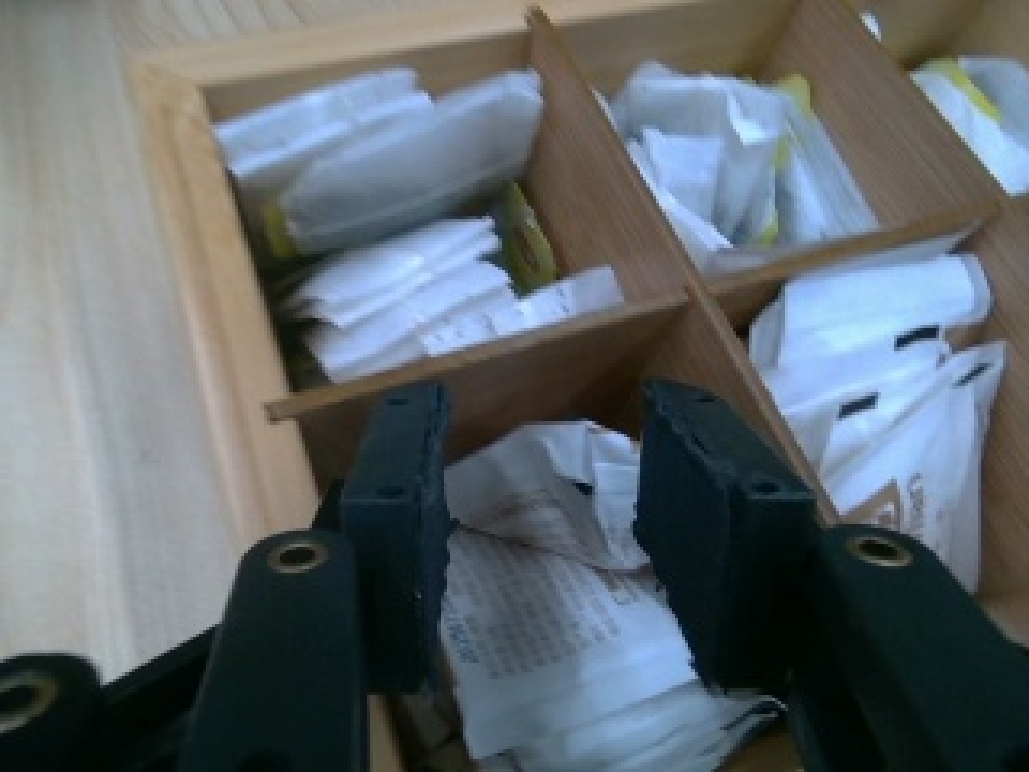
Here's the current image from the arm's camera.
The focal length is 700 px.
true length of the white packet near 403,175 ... 6 cm
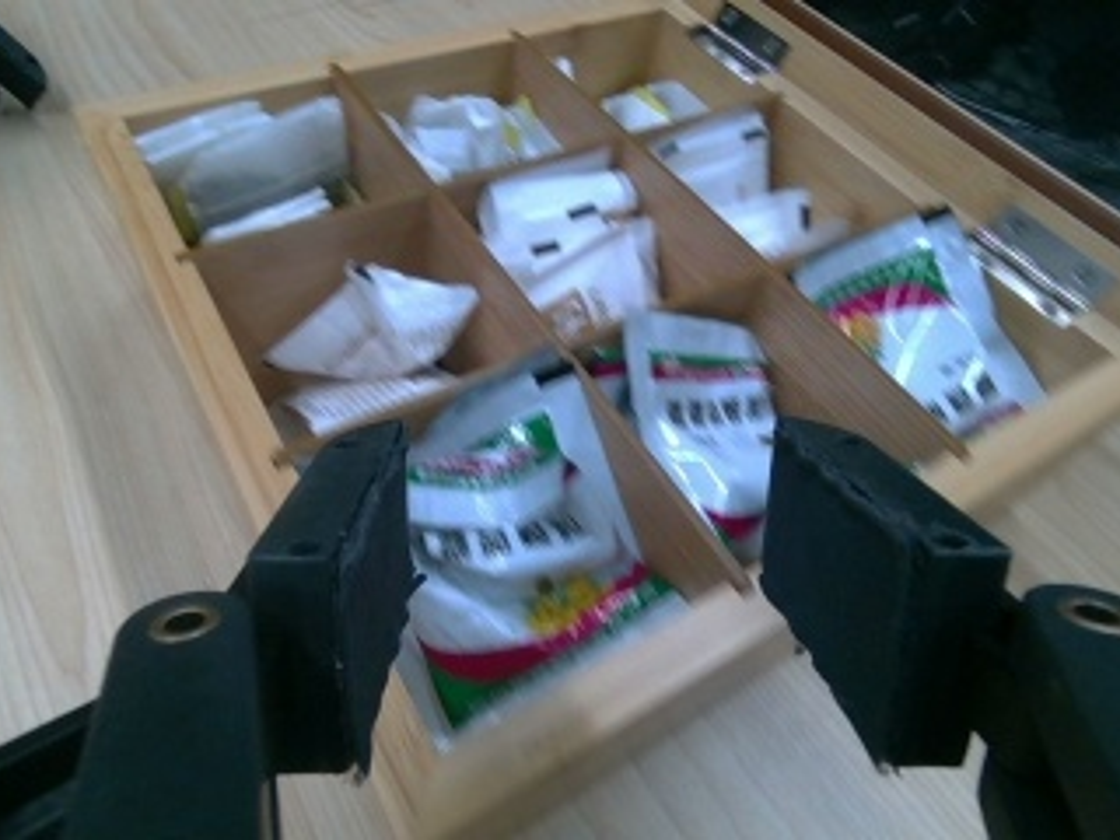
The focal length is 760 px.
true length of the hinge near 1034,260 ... 4 cm
